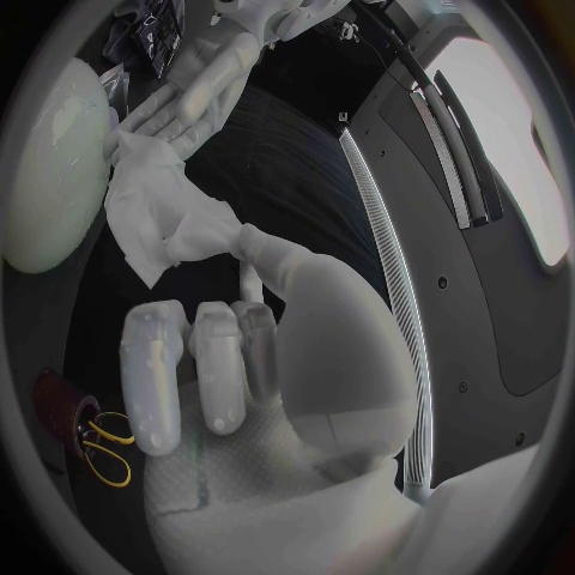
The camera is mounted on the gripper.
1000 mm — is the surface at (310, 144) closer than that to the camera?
No.
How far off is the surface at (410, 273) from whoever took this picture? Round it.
Roughly 114 cm.
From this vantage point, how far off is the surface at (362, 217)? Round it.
Roughly 152 cm.
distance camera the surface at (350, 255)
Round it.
I'd say 116 cm.
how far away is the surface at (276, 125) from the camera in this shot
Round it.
The camera is 122 cm from the surface at (276, 125).
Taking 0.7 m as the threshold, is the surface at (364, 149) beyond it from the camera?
Yes.
